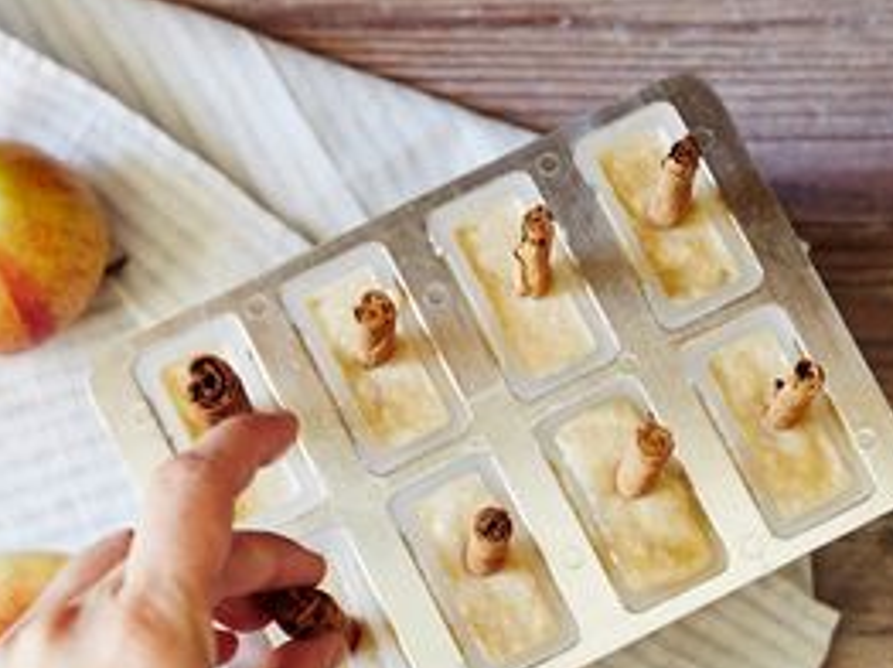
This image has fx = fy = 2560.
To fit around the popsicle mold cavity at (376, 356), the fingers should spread 0.033 m.
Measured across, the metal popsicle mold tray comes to 0.179 m.
